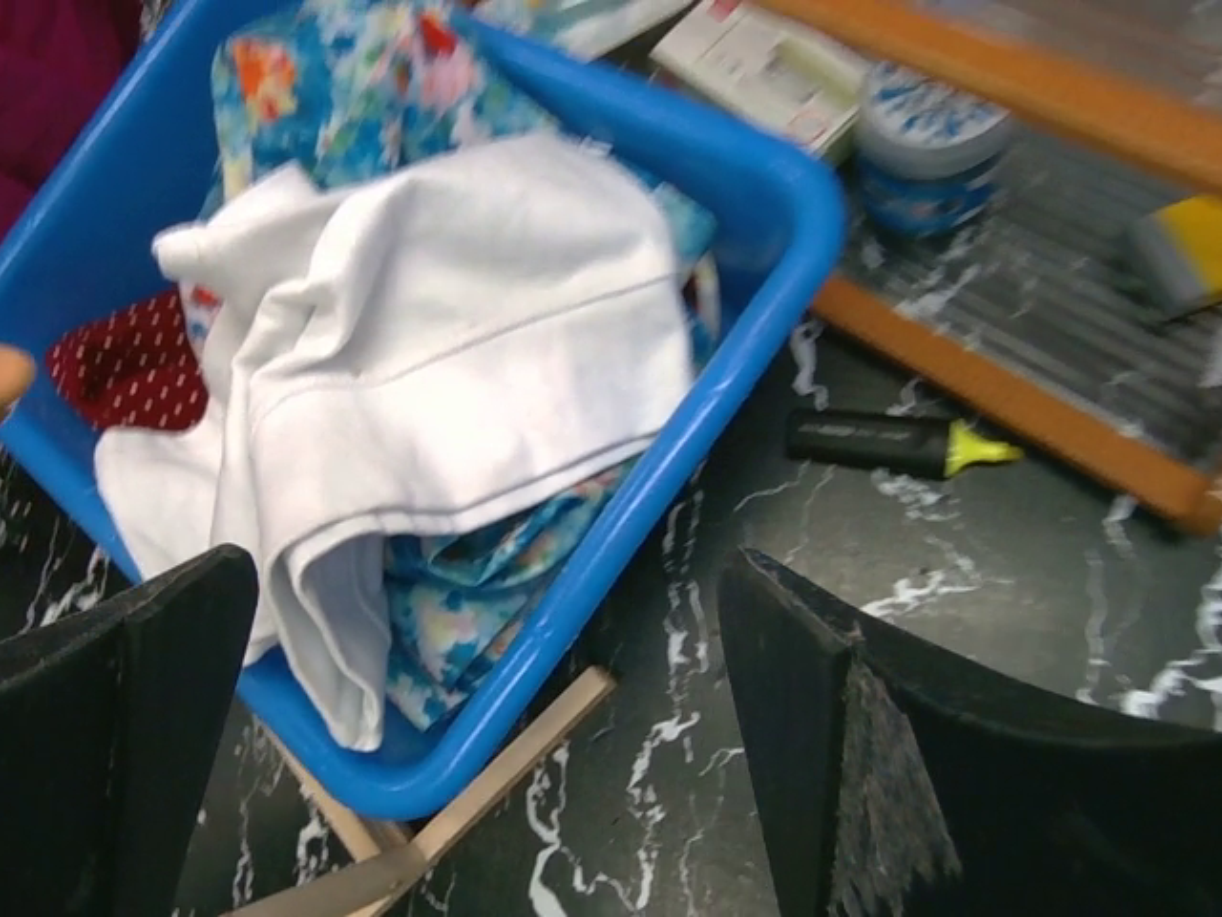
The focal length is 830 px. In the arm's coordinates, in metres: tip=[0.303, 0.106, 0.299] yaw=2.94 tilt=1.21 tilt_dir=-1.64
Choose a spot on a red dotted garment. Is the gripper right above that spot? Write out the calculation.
Red dotted garment: pixel (121, 362)
Spot straight below the gripper: (705, 668)
Offset right in the picture ≈ -0.314 m
Offset up in the picture ≈ 0.181 m
Picture right, in the arm's axes = (cos(yaw), sin(yaw)) = (cos(2.94), sin(2.94)) = (-0.980, 0.200)
Picture up, in the arm's axes = (-sin(yaw), cos(yaw)) = (-0.200, -0.980)
Move = offset right * picture right + offset up * picture up = -0.314 * (-0.980, 0.200) + 0.181 * (-0.200, -0.980) = (0.272, -0.240) m
Goal = tip + move = (0.303, 0.106) + (0.272, -0.240) = (0.575, -0.134) m
Length of the move = sqrt(0.272^2 + (-0.240)^2) = 0.363 m
Lined up (within 0.02 m)? 0.363 >= 0.02, so no
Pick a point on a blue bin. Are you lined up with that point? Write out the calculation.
Blue bin: pixel (69, 268)
Spot straight below the gripper: (705, 668)
Offset right in the picture ≈ -0.332 m
Offset up in the picture ≈ 0.231 m
Picture right, in the arm's axes = (cos(yaw), sin(yaw)) = (cos(2.94), sin(2.94)) = (-0.980, 0.200)
Picture up, in the arm's axes = (-sin(yaw), cos(yaw)) = (-0.200, -0.980)
Move = offset right * picture right + offset up * picture up = -0.332 * (-0.980, 0.200) + 0.231 * (-0.200, -0.980) = (0.279, -0.293) m
Goal = tip + move = (0.303, 0.106) + (0.279, -0.293) = (0.582, -0.187) m
Length of the move = sqrt(0.279^2 + (-0.293)^2) = 0.405 m
Lined up (within 0.02 m)? 0.405 >= 0.02, so no
